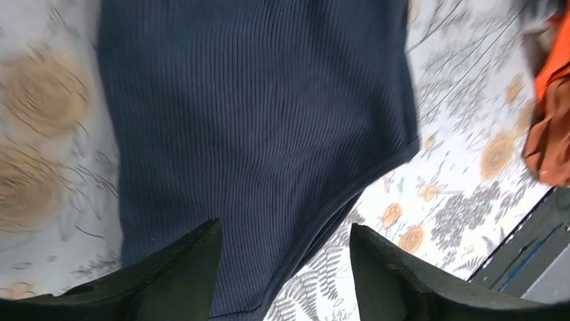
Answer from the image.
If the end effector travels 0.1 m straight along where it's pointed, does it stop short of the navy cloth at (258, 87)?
nope
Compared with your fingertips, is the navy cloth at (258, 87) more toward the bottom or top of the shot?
top
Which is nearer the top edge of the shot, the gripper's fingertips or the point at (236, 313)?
the gripper's fingertips
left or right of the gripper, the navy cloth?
left
